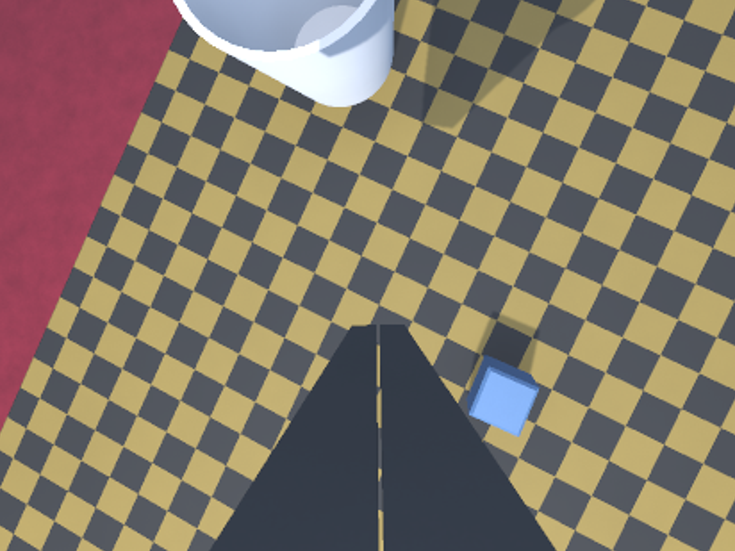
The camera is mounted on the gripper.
What depth does the camera see the block at pixel (502, 394) at?
(1) 11.3 cm (2) 20.1 cm (3) 35.9 cm

2

Given the spot at pixel (662, 115) and the spot at pixel (11, 535), return the one closer to the camera.
(1) the spot at pixel (11, 535) (2) the spot at pixel (662, 115)

2

What's farther from the viewpoint: the spot at pixel (188, 82) or the spot at pixel (684, 113)?
(1) the spot at pixel (188, 82) (2) the spot at pixel (684, 113)

1

Estimate the camera's range to the spot at pixel (270, 111).
(1) 23.1 cm (2) 14.3 cm

1

Which is nearer to us in this shot, the spot at pixel (666, 471) or the spot at pixel (115, 384)?
(1) the spot at pixel (115, 384) (2) the spot at pixel (666, 471)

2

The spot at pixel (270, 111) to the block at pixel (502, 394), how far?
(1) 17.4 cm (2) 84.1 cm (3) 49.7 cm (4) 29.4 cm

1

